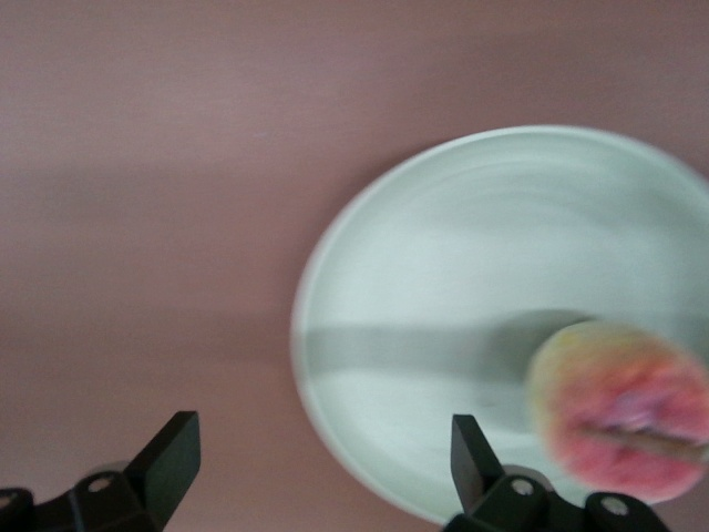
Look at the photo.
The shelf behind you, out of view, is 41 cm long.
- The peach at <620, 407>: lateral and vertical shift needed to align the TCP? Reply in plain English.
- You'd go 4.7 inches to the right and 0.1 inches up.
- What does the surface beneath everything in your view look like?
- Plain, smooth, brownish-pink surface
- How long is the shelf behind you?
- The shelf behind me is 41 cm long.
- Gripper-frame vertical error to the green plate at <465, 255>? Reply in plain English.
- 2.3 inches up.
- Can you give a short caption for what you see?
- A robot gripper hovers near a round, pale green plate with a red and yellow fruit on it.
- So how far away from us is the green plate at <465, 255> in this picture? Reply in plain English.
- Estimated at 8.9 inches.
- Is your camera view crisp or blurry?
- Blurry and soft
